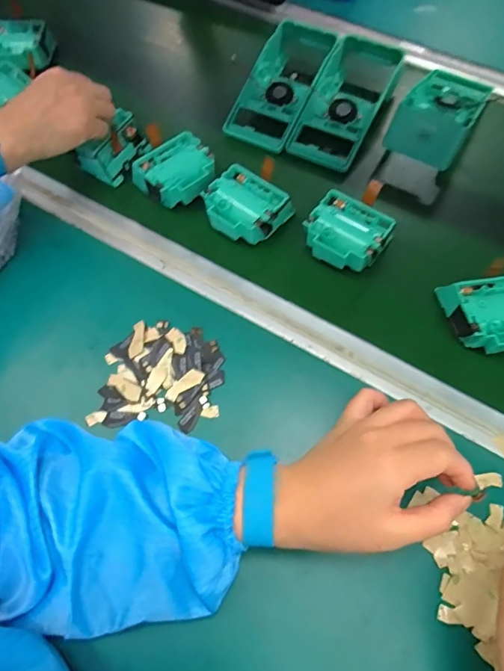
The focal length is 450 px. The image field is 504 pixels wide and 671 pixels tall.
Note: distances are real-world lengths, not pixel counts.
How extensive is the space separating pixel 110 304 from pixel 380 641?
0.363 metres

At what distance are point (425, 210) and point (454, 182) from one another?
54mm

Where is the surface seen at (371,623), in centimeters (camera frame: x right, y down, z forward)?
(8.6, 20.9, 32.7)

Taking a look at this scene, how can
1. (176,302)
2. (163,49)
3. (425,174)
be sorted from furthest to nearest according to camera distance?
(163,49) > (425,174) > (176,302)

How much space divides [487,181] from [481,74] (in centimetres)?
18.7

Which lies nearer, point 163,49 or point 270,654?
point 270,654

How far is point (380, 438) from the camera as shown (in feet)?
0.981

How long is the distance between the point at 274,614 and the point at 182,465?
0.142 metres

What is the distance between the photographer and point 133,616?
0.303 m

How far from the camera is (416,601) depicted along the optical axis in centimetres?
33.1

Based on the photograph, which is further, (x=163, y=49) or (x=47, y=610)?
(x=163, y=49)

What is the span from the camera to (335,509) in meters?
0.287

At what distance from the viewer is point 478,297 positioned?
0.404 metres

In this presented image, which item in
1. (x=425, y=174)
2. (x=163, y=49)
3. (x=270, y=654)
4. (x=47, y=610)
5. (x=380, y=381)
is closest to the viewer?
(x=47, y=610)

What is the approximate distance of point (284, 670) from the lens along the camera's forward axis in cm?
32.0

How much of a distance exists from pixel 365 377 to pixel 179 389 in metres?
0.167

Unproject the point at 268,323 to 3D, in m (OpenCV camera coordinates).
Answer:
(0.016, -0.012, 0.435)

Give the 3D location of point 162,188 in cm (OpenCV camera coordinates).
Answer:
(-9.2, -15.2, 46.5)

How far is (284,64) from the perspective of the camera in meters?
0.609

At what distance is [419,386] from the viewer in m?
0.401

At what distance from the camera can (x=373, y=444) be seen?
0.296 meters

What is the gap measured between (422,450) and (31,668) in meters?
0.260

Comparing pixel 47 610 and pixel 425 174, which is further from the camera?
pixel 425 174
